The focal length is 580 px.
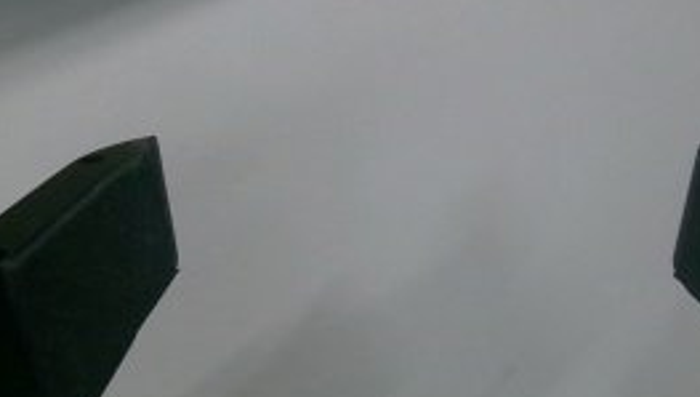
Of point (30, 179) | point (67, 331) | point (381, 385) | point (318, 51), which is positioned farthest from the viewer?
point (318, 51)

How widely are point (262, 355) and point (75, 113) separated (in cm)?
9.1

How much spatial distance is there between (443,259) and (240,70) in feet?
0.29

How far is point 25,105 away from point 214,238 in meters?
0.07

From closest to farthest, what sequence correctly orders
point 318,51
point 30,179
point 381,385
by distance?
point 381,385
point 30,179
point 318,51

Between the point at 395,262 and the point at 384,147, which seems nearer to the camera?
the point at 395,262

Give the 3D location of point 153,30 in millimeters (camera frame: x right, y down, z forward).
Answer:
(-64, -55, 193)

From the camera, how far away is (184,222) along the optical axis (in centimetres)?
15.5

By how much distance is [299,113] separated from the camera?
7.04 inches

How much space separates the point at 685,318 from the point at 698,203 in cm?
7.7

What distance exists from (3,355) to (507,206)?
5.18 inches

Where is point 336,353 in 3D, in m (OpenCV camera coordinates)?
(-0.003, 0.037, 0.139)

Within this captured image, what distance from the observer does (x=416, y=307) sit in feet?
0.48

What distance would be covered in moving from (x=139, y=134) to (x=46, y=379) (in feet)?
0.36

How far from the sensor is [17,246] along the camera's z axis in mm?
67

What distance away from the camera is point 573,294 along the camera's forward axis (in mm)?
153

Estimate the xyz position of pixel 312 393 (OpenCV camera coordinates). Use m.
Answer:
(-0.008, 0.044, 0.133)

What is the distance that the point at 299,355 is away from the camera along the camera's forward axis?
0.14 metres

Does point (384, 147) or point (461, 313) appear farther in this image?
point (384, 147)

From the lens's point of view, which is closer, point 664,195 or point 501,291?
point 501,291

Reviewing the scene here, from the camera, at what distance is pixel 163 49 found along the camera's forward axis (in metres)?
0.19

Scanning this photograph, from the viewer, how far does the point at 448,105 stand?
187 mm

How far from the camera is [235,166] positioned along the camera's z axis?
0.544ft
